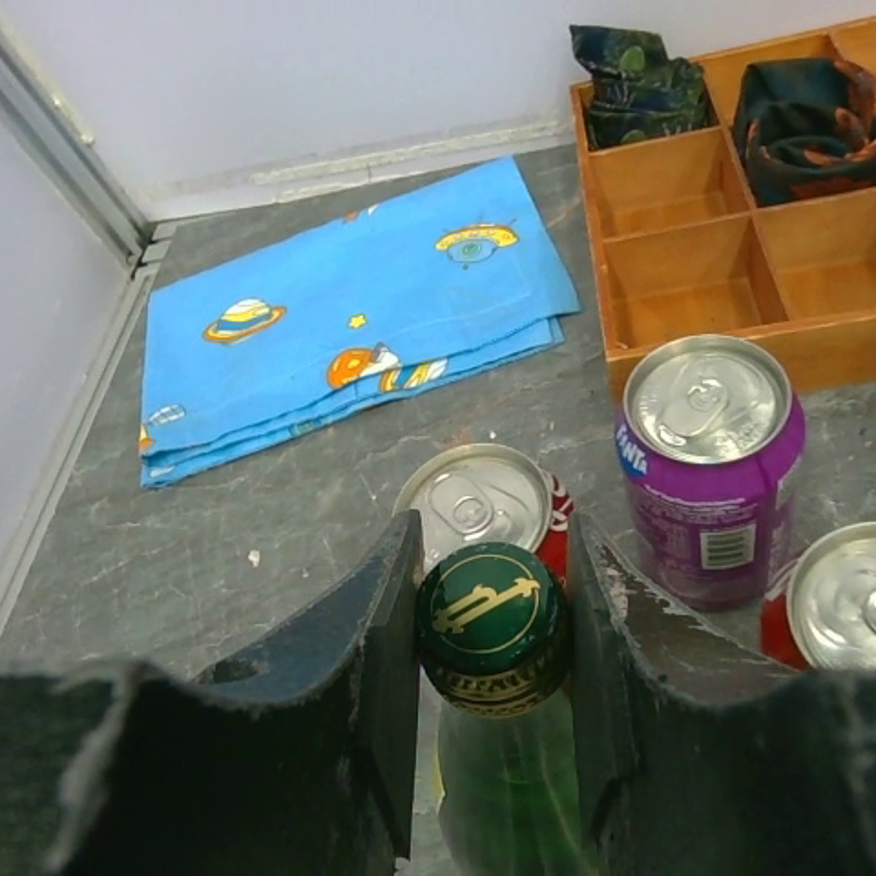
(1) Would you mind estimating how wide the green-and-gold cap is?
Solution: ~1.9 cm
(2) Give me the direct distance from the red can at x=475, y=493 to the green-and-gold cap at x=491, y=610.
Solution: ~12.1 cm
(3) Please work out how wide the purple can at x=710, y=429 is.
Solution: ~5.5 cm
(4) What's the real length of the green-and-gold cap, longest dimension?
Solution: ~2.8 cm
